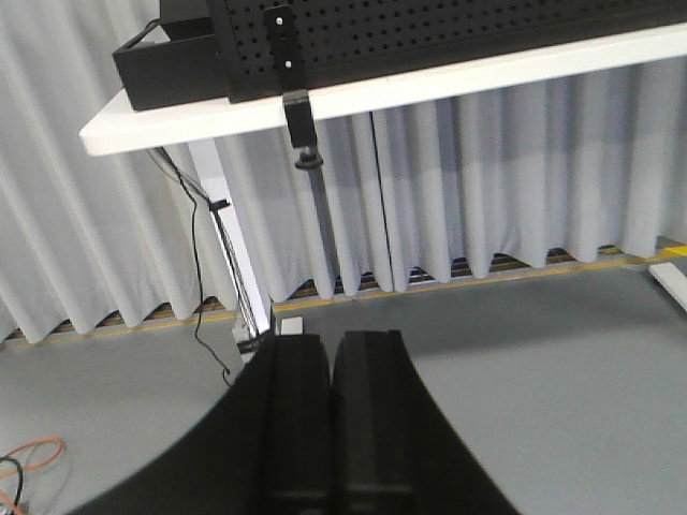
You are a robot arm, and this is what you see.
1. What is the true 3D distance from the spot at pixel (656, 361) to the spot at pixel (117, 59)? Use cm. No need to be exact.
129
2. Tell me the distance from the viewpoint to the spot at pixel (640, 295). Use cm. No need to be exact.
145
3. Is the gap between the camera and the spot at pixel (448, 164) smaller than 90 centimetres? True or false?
False.
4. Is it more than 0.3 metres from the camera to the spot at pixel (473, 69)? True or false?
True.
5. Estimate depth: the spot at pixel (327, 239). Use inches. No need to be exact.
61
